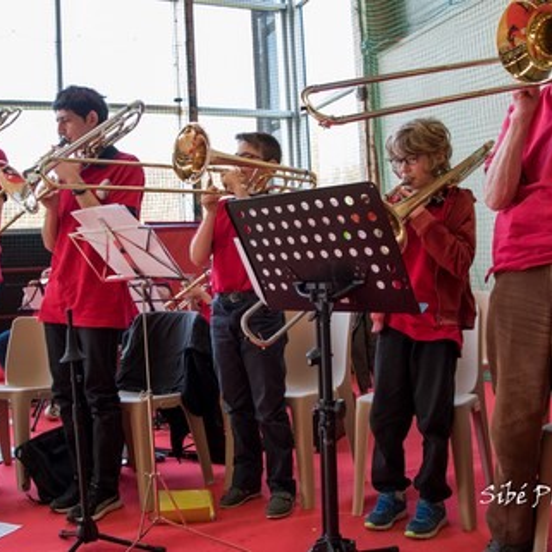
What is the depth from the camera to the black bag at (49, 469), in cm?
347.5
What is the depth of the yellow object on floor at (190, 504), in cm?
311.5
